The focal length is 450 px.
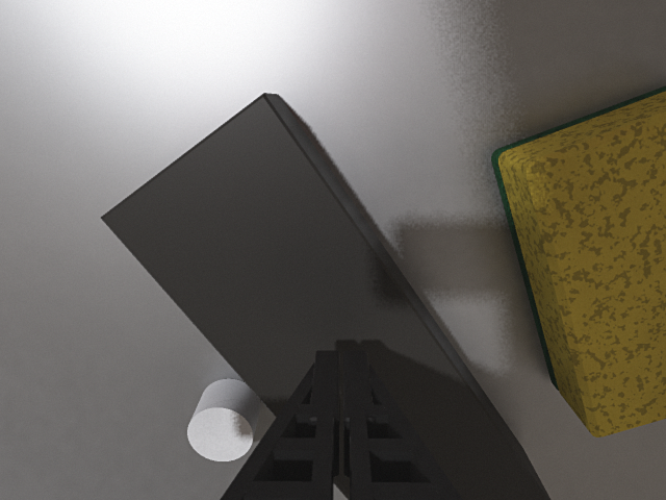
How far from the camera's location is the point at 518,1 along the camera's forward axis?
0.14 m

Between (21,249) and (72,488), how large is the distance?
0.358 feet

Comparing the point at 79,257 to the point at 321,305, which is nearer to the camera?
the point at 321,305

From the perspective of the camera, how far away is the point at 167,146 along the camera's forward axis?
15.1 centimetres

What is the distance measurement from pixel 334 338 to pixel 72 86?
11.5cm

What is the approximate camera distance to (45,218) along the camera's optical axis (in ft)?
0.52

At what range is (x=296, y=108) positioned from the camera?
147mm

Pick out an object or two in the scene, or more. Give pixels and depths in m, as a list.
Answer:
- cap (225, 421): 0.164 m
- block (309, 291): 0.132 m
- sponge (596, 256): 0.129 m

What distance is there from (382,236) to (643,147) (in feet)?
0.26

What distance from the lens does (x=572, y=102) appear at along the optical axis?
146 millimetres

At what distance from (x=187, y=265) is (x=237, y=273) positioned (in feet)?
0.05

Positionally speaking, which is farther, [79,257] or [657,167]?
[79,257]

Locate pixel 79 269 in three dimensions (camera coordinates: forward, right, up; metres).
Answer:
(0.165, -0.092, -0.007)

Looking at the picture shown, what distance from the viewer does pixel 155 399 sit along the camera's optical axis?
0.598 feet

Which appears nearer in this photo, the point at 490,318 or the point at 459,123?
the point at 459,123

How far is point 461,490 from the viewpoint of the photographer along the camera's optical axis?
155 millimetres

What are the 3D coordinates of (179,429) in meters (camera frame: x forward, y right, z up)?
(0.187, -0.063, -0.074)

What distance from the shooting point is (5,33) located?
0.460ft
